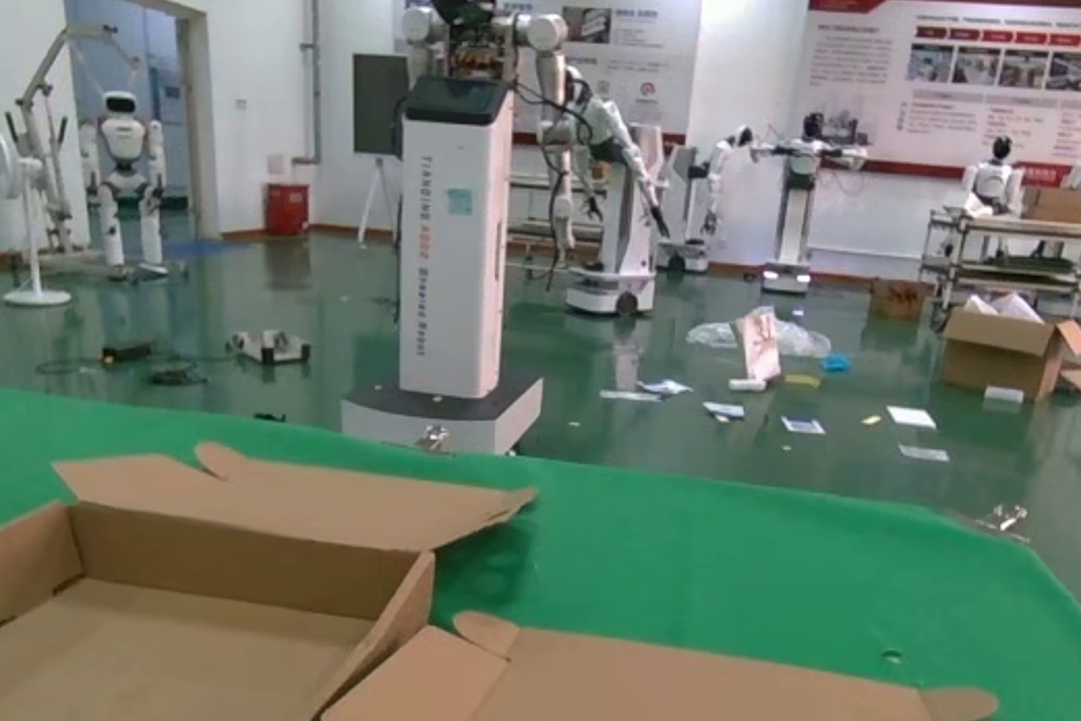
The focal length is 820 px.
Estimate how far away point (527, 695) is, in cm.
42.3
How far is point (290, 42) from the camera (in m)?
6.594
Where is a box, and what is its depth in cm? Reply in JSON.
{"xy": [137, 649], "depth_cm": 46.0}
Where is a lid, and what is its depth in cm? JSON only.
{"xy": [299, 500], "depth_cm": 63.0}
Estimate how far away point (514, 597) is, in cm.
55.0
